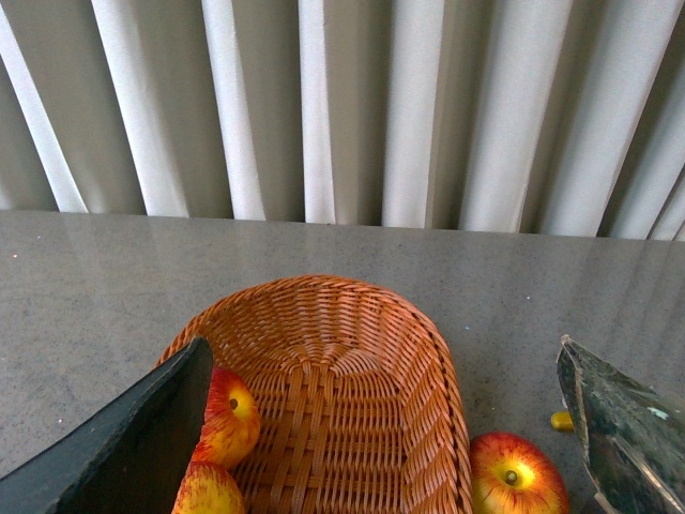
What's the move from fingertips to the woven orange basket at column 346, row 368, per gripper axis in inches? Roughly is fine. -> left by 0 in / down by 9 in / forward by 9 in
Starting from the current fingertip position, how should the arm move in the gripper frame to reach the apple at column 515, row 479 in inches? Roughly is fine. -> right by 4 in / down by 7 in / forward by 3 in
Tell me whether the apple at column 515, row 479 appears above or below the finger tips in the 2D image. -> below
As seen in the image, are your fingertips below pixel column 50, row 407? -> no
